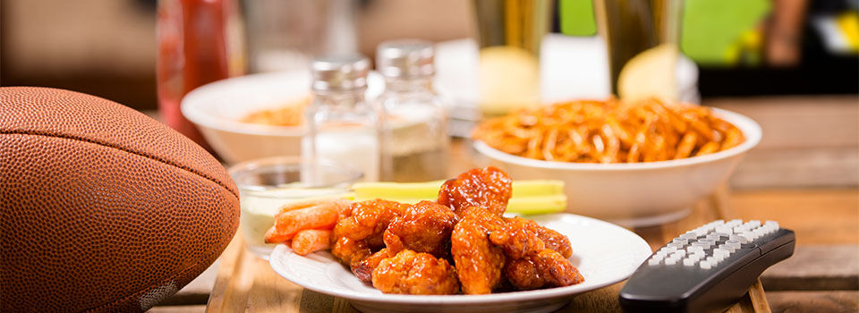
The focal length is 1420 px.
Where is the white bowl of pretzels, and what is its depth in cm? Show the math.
Position in the image: (615, 156)
Endpoints: (475, 148), (741, 158)
Span in pixels = √((741 - 475)² + (158 - 148)²) = 266 px
Physical span ≈ 18.4 cm
Distance = focal length · physical span / span in pixels = 1420 · 18.4 / 266 = 98.2 cm
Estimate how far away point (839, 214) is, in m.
1.05
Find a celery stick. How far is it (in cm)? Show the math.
Position in the image: (429, 190)
Endpoints: (353, 190), (565, 198)
Span in pixels = √((565 - 353)² + (198 - 190)²) = 212 px
Physical span ≈ 13.7 cm
Distance = focal length · physical span / span in pixels = 1420 · 13.7 / 212 = 91.8 cm
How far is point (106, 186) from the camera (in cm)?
79.6
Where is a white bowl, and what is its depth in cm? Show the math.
Position in the image: (635, 181)
Endpoints: (493, 164), (759, 140)
Span in pixels = √((759 - 493)² + (164 - 140)²) = 267 px
Physical span ≈ 18.1 cm
Distance = focal length · physical span / span in pixels = 1420 · 18.1 / 267 = 96.3 cm
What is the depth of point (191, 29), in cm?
123.7
